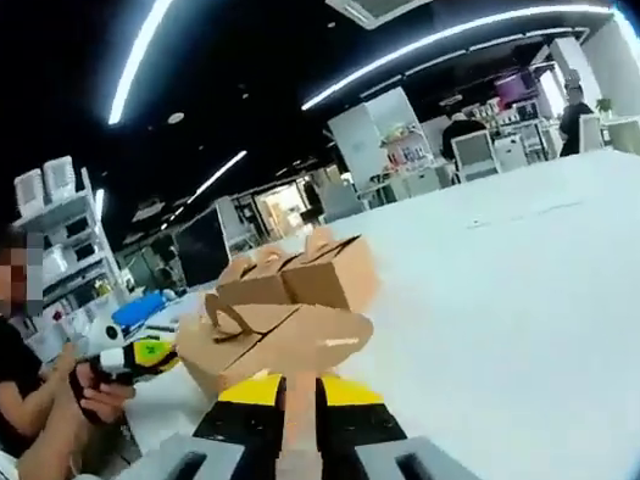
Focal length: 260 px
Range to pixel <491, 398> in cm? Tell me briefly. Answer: Somewhere near 12.3 centimetres.
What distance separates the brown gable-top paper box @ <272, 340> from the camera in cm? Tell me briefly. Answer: 17.1 centimetres, roughly.
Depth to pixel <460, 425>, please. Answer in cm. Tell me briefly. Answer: It's roughly 11.7 centimetres from the lens.
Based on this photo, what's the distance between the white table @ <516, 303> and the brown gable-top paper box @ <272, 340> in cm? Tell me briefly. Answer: Straight line: 23.6 centimetres.
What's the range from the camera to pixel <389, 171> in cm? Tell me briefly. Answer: About 363.2 centimetres.
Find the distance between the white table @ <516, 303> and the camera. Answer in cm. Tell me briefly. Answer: Around 19.8 centimetres.
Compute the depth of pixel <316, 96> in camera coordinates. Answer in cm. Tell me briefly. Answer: About 385.1 centimetres from the camera.
